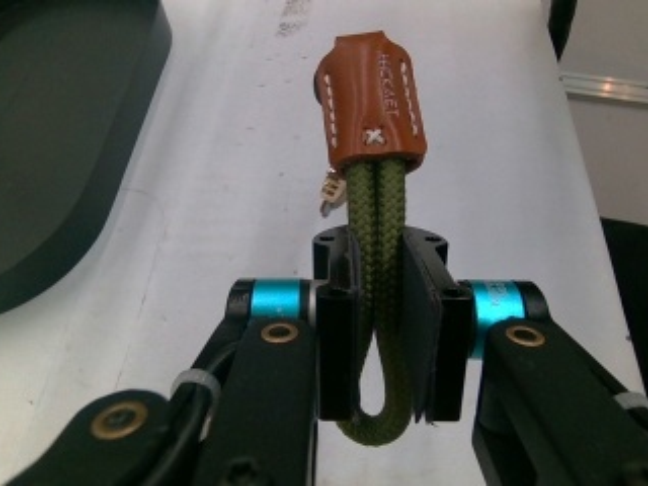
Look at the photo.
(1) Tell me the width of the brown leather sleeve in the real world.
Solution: 2.0cm
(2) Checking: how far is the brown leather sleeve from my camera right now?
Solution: 9.2cm
